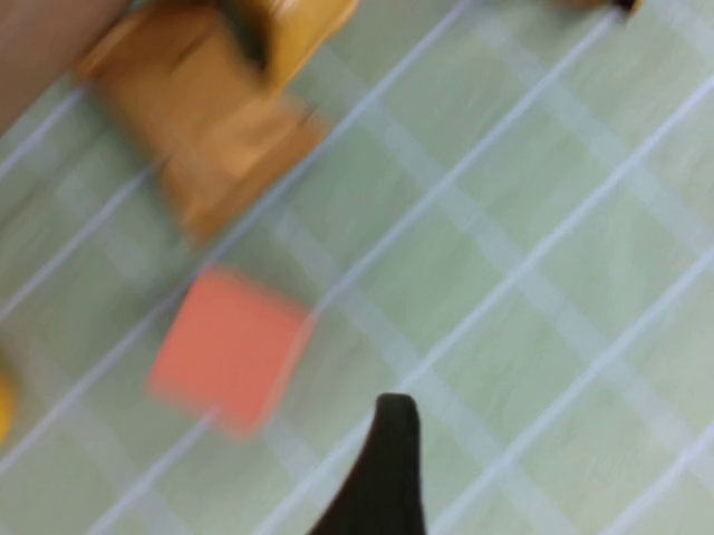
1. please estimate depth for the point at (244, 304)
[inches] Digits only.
8.1
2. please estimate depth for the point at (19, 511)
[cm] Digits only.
23.3
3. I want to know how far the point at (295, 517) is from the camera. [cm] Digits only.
23.3
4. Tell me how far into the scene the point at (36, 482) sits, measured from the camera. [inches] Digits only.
9.2
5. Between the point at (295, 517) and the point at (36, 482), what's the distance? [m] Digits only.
0.090
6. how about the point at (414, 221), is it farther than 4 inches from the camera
yep
